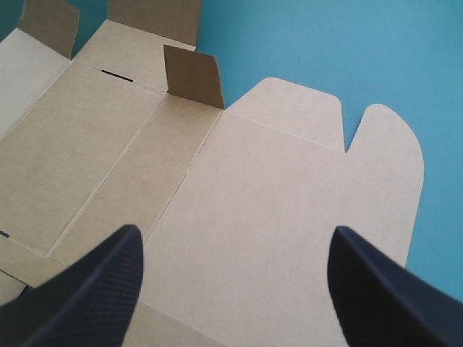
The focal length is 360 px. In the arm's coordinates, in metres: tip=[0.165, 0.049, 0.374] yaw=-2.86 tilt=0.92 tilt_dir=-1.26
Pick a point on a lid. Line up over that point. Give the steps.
Lid: at (275, 194)
Spot straight below the gripper: (240, 340)
Error right in the picture ≈ 0.046 m
Error up in the picture ≈ 0.166 m
Picture right, in the arm's axes = (cos(yaw), sin(yaw)) = (cos(-2.86), sin(-2.86)) = (-0.961, -0.278)
Picture up, in the arm's axes = (-sin(yaw), cos(yaw)) = (0.278, -0.961)
Move = error right × picture right + error up × picture up = 0.046 × (-0.961, -0.278) + 0.166 × (0.278, -0.961) = (0.002, -0.172) m
Goal = tip + move = (0.165, 0.049) + (0.002, -0.172) = (0.167, -0.123) m
Distance to move = √(0.002² + (-0.172)²) = 0.172 m
Lined up before the move (within 0.02 m)? 0.172 ≥ 0.02, so no
